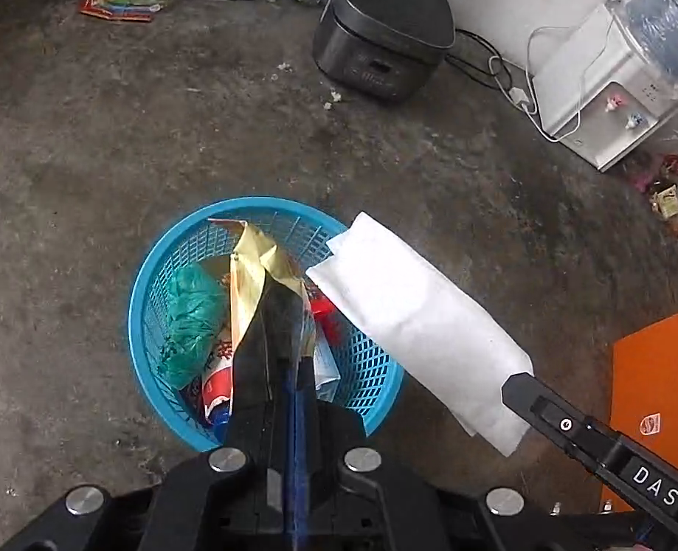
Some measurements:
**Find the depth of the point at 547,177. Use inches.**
39.0

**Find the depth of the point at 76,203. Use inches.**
21.5

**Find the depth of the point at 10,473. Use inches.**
15.5

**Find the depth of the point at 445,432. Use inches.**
24.8

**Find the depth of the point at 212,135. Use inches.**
26.5

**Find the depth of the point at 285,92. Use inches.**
30.2

